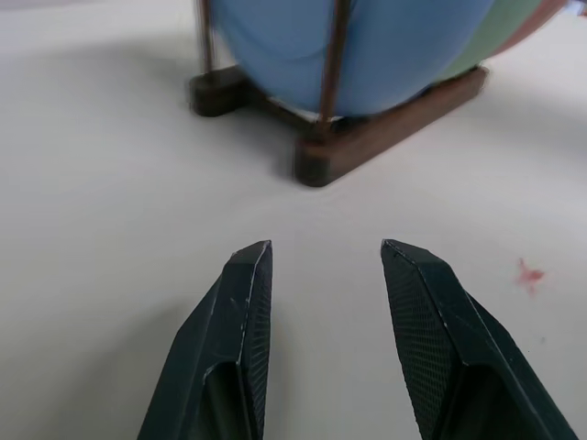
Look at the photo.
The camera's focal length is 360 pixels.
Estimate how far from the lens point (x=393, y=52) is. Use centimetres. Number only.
15.2

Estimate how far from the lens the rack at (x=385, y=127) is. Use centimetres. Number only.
21.8

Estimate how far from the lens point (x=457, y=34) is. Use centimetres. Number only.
15.0

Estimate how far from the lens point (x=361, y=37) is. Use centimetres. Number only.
14.8

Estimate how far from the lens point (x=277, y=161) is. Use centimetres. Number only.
21.3

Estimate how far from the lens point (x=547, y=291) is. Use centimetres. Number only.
15.9

